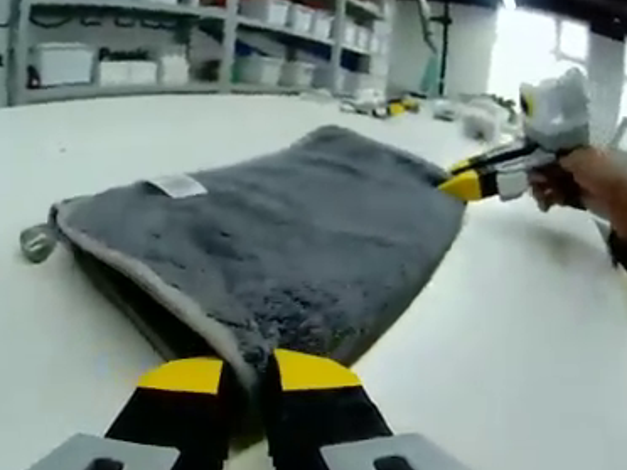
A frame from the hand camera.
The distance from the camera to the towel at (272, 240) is 183 millimetres.
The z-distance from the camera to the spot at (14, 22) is 1407 millimetres.
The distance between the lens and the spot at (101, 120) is 539 millimetres.
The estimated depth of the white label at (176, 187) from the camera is 213 millimetres.
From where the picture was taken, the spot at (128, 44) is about 2216 millimetres away.
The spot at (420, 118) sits 1364 millimetres from the camera.
